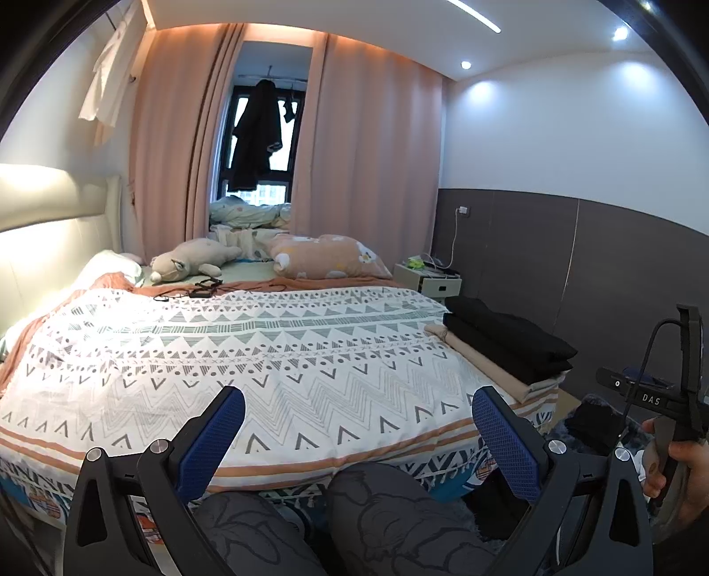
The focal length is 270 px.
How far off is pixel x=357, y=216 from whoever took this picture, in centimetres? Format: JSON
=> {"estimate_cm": 209.7}
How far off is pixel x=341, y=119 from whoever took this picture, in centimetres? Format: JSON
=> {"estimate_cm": 174.1}
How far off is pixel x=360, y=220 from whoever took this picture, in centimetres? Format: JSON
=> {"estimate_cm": 210.4}
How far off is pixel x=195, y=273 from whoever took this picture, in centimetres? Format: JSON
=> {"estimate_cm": 137.4}
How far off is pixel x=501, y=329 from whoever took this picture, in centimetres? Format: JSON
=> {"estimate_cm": 66.0}
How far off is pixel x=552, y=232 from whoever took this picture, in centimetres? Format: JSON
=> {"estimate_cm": 137.7}
